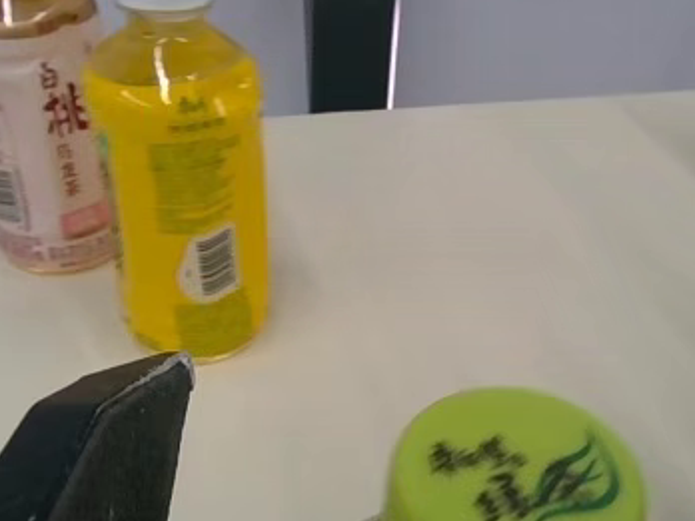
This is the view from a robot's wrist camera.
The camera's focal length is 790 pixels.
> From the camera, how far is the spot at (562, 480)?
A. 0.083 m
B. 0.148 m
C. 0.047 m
A.
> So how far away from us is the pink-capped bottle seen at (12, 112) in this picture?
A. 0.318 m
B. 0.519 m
A.
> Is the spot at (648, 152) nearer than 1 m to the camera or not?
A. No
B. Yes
B.
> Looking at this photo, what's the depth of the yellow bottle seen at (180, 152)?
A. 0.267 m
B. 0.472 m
A.
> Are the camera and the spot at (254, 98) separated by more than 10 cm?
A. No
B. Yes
B.
